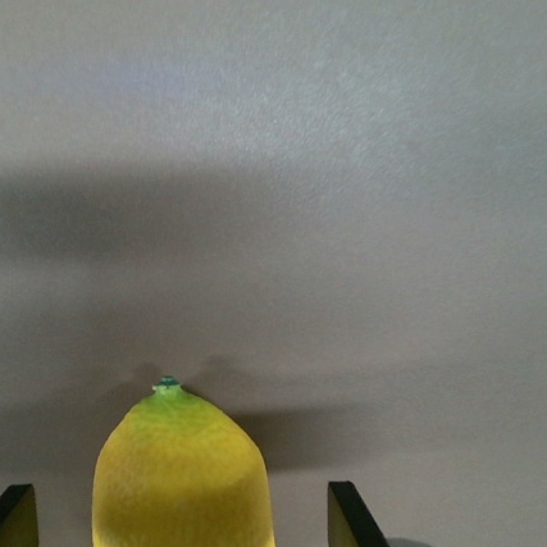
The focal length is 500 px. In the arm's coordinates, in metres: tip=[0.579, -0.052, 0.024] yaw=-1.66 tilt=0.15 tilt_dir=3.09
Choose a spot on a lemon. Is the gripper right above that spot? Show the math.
Lemon: at (185, 504)
Going straight down, the gripper lands at: (183, 489)
Gap right in the picture ≈ 0.001 m
Gap up in the picture ≈ 0.009 m, after correcting for the viewing angle (in raw pixels, the point is below the landing spot)
Picture right, in the arm's axes = (cos(yaw), sin(yaw)) = (cos(-1.66), sin(-1.66)) = (-0.089, -0.996)
Picture up, in the arm's axes = (-sin(yaw), cos(yaw)) = (0.996, -0.089)
Move = gap right × picture right + gap up × picture up = 0.001 × (-0.089, -0.996) + 0.009 × (0.996, -0.089) = (0.009, -0.002) m
New position = tip + move = (0.579, -0.052) + (0.009, -0.002) = (0.588, -0.054) m
Length of the move = √(0.009² + (-0.002)²) = 0.009 m
Lined up (within 0.02 m)? 0.009 < 0.02, so yes
